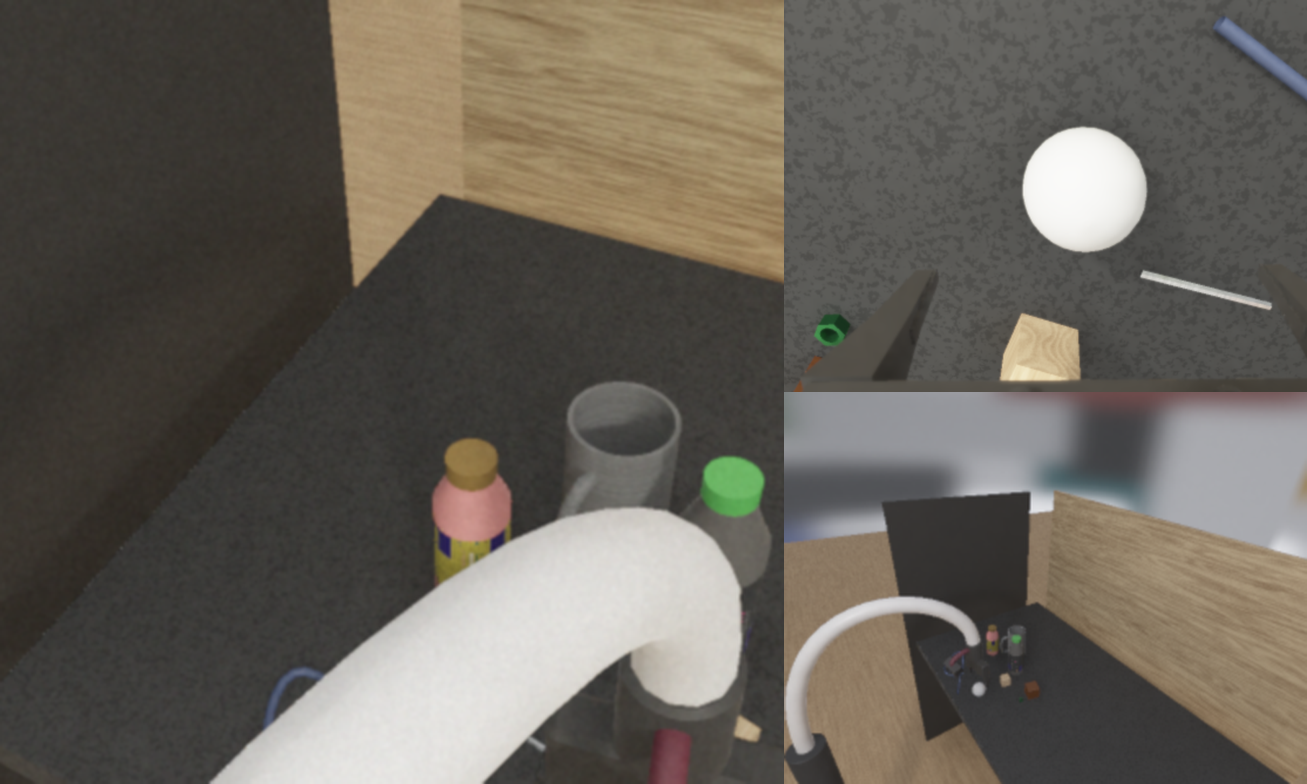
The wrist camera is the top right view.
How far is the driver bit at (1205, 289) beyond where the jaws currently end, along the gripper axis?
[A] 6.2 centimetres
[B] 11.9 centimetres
A
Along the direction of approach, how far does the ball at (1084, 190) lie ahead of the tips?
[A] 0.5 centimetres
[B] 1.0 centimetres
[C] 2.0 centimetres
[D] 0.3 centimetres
C
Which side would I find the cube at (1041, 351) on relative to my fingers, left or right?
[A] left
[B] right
A
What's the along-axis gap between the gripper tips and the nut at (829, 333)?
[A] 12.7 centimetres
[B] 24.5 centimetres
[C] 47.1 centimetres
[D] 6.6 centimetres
D
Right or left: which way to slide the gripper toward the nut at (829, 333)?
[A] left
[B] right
A
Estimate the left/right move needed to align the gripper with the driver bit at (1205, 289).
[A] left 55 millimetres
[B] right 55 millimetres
B
